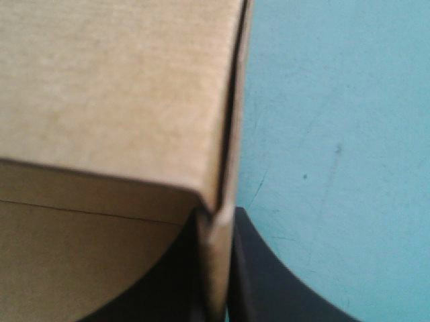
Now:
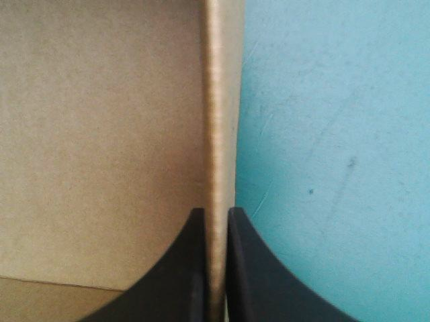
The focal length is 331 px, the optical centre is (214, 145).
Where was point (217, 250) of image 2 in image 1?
moved
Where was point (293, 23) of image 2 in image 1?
[279, 37]
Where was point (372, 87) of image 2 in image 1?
[348, 85]
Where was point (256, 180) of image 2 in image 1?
[254, 168]
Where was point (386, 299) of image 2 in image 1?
[387, 279]
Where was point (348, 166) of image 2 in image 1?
[335, 152]
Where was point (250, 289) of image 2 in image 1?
on the gripper
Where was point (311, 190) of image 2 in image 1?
[305, 176]
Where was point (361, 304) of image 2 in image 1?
[363, 285]
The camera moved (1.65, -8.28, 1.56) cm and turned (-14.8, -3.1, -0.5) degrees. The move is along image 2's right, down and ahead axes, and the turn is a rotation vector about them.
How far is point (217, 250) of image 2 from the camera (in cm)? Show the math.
Match in image 1: it moved, so can't triangulate
Estimated depth ≈ 9.5 cm
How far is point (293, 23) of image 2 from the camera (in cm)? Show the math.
Match in image 1: (279, 37)
Lens distortion: small
With the camera's turn undone = (279, 37) rotated by (14.8, 3.1, 0.5) degrees = (309, -70)
Parallax in y = -70 - 23 = -93 px
Pixels from centre = -70 - 145 = -215 px
Depth = (focal length * move down - pixels from centre * move ahead) / parallax = (331 * (-8.28) - (-215) * 1.56) / (-93) = (-2740.68 - (-335.4)) / (-93) = -2405.28 / (-93) = 25.9 cm
